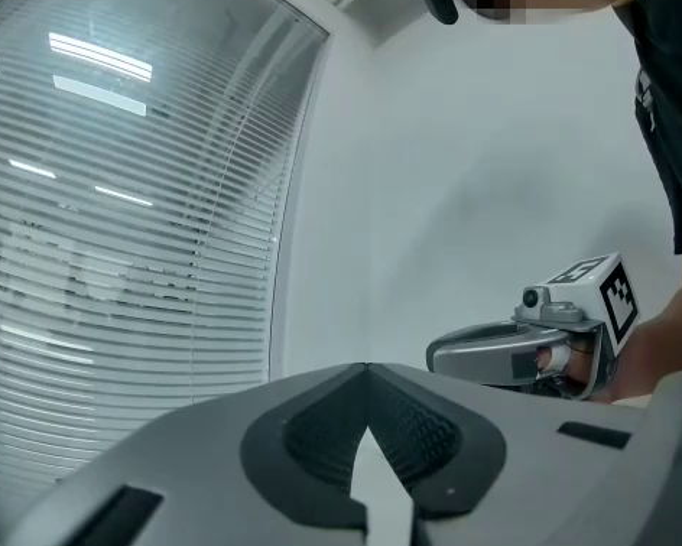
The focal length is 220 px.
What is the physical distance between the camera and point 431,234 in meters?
0.513

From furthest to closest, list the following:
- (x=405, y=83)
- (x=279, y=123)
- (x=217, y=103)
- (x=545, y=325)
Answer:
(x=405, y=83) → (x=279, y=123) → (x=217, y=103) → (x=545, y=325)

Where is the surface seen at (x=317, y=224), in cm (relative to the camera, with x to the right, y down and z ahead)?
(-6.5, -12.9, 57.6)

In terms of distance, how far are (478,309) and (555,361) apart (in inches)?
13.04

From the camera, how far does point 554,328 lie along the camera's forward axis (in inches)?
4.92

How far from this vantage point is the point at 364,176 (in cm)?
72.1

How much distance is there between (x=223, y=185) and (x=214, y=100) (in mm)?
242

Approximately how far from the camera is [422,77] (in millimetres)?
611

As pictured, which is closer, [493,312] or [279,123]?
[493,312]

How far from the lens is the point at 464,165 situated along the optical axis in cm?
46.5

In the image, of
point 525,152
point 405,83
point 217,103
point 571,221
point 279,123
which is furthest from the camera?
point 405,83

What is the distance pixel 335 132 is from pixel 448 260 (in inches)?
22.02

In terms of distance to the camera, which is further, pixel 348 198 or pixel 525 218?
pixel 348 198

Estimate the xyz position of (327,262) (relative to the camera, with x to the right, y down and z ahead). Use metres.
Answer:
(-0.037, -0.029, 0.583)

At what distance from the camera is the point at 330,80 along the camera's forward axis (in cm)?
66.3

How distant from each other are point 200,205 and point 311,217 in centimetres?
26.7

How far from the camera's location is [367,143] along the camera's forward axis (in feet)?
2.476

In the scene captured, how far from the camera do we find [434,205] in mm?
517

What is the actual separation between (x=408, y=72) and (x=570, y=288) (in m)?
1.020

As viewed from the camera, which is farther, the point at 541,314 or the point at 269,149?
the point at 269,149

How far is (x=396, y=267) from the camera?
0.578 metres

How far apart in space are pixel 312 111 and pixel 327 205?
33.5 centimetres

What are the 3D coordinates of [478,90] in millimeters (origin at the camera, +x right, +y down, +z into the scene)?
(396, -548, 440)
